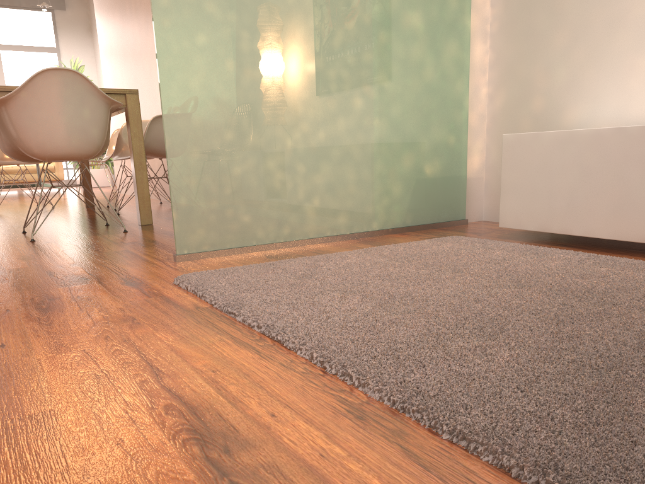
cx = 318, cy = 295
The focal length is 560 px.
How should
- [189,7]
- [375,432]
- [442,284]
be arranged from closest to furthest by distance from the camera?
1. [375,432]
2. [442,284]
3. [189,7]

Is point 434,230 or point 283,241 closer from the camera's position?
point 283,241

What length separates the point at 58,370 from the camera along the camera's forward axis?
1.07m

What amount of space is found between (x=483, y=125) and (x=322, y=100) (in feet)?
3.41

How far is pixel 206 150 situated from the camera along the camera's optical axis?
2.16 m

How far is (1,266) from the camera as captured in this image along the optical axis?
2.23m

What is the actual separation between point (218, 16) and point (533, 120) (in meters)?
1.57

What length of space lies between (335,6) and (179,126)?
86 cm

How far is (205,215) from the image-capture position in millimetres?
2205

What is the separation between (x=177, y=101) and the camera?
2.07m

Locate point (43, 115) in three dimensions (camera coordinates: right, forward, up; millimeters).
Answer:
(-1412, 2853, 928)

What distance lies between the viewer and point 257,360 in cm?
109

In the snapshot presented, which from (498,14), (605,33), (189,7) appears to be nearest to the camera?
(189,7)

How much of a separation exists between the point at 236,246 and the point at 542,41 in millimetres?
1735

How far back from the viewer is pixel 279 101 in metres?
2.28

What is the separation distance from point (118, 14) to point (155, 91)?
4.74ft

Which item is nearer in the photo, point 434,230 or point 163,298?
point 163,298

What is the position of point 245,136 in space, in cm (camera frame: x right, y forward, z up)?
(-29, 223, 64)

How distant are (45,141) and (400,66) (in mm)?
1859

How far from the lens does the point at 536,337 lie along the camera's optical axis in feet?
3.58

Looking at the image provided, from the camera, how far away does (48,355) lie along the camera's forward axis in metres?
1.16

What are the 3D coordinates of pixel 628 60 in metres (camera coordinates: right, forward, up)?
(1.28, 2.29, 0.97)

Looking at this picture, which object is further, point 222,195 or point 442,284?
point 222,195
